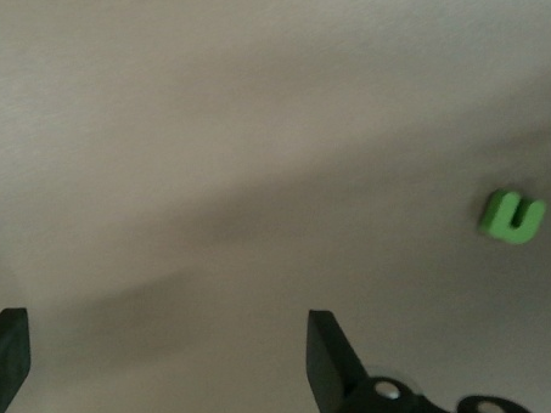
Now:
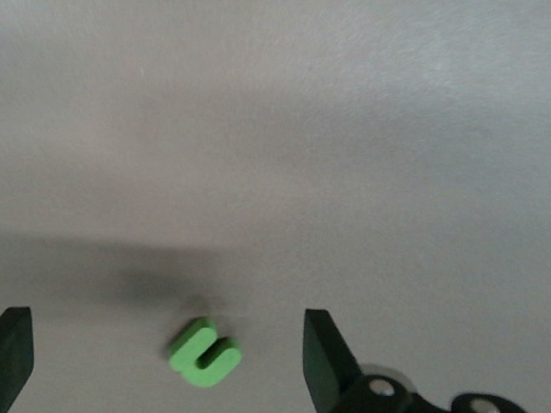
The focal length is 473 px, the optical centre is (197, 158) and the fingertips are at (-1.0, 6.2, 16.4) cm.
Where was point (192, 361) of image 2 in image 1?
[507, 224]
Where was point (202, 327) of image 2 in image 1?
[504, 194]
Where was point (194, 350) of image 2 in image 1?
[505, 215]
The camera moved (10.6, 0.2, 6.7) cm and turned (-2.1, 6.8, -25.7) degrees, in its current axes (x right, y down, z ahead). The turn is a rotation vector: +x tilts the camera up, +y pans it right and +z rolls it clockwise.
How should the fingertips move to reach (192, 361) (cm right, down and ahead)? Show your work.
In image 1: (507, 224)
Lens distortion: small
Without the rotation = (507, 224) rotated by (2.1, -6.8, 25.7) degrees = (382, 310)
Shift in x = 382 - 192 = 190 px
Pixels from centre = 382 - 197 = 185 px
Depth = (focal length * move right - pixels from centre * move ahead) / shift = (473 * 10.6 - 185 * 6.7) / 190 = (5013.8 - 1239.5) / 190 = 3774.3 / 190 = 19.9 cm
Right of the camera = (x - centre x) * depth / focal length = (192 - 197) * 19.9 / 473 = -0.2 cm
Down from the camera = (y - centre y) * depth / focal length = (361 - 158) * 19.9 / 473 = 8.5 cm
Offset = (right, down, depth) - fingertips = (-0.2, 8.5, 19.9) - (-1.0, 6.2, 16.4) = (0.8, 2.3, 3.5) cm
If I closed now, would that point be between the fingertips? no
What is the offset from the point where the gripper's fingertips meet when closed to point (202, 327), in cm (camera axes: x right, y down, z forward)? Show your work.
In image 1: (504, 194)
Lens distortion: small
Without the rotation = (504, 194) rotated by (2.1, -6.8, 25.7) degrees = (391, 284)
Shift in x = 391 - 202 = 189 px
Pixels from centre = 391 - 197 = 194 px
Depth = (focal length * move right - pixels from centre * move ahead) / shift = (473 * 10.6 - 194 * 6.7) / 189 = (5013.8 - 1299.8) / 189 = 3714 / 189 = 19.7 cm
Right of the camera = (x - centre x) * depth / focal length = (202 - 197) * 19.7 / 473 = 0.2 cm
Down from the camera = (y - centre y) * depth / focal length = (327 - 158) * 19.7 / 473 = 7.0 cm
Offset = (right, down, depth) - fingertips = (0.2, 7.0, 19.7) - (-1.0, 6.2, 16.4) = (1.2, 0.8, 3.3) cm
If I closed now, would that point be between the fingertips? no
